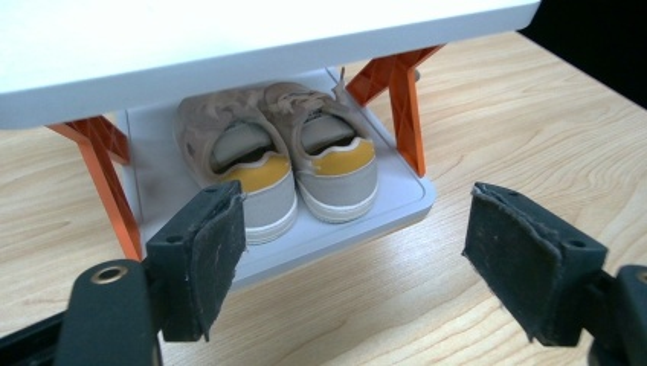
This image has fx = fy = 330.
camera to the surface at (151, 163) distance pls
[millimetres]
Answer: 288
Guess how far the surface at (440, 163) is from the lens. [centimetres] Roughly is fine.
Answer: 33
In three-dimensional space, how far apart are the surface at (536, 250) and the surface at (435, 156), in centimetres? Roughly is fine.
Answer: 27
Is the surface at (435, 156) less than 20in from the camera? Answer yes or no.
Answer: Yes.
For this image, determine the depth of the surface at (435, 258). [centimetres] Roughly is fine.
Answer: 26
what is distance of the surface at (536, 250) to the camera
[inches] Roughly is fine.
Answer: 3
